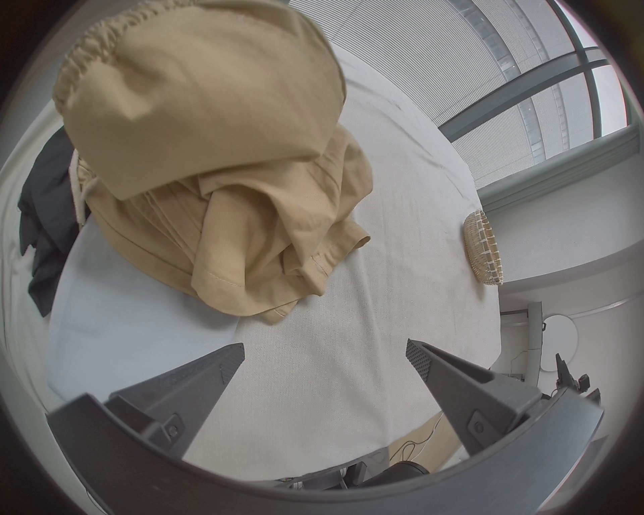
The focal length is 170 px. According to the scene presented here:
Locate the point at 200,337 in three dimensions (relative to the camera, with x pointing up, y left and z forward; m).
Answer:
(-0.062, 0.092, 0.109)

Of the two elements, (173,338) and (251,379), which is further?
(251,379)

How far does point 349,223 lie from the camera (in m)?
0.215

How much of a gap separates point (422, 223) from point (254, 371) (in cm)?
39.1

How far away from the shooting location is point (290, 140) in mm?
71

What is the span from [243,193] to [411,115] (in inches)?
34.70

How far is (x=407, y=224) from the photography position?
30.8 cm

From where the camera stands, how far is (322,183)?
0.458 ft

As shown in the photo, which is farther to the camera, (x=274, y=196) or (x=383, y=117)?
(x=383, y=117)

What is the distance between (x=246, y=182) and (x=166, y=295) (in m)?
0.105

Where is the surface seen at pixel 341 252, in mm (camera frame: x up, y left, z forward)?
(5, -25, 203)

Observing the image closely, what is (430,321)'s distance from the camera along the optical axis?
28.6 centimetres

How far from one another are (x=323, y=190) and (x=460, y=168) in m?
1.192

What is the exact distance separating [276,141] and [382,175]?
0.295 metres

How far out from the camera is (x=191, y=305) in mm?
113

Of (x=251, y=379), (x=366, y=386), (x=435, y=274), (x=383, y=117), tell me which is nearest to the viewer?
(x=251, y=379)

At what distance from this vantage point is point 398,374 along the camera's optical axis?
8.58 inches

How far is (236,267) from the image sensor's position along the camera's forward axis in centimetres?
10.9

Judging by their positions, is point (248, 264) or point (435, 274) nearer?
point (248, 264)

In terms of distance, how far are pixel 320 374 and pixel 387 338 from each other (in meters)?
0.111

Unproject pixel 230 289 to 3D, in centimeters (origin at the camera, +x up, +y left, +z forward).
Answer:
(-2.2, 6.0, 10.7)

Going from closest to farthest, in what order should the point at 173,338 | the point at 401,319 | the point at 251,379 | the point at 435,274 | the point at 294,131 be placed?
the point at 294,131 < the point at 173,338 < the point at 251,379 < the point at 401,319 < the point at 435,274

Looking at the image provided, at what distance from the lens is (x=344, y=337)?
0.189 meters
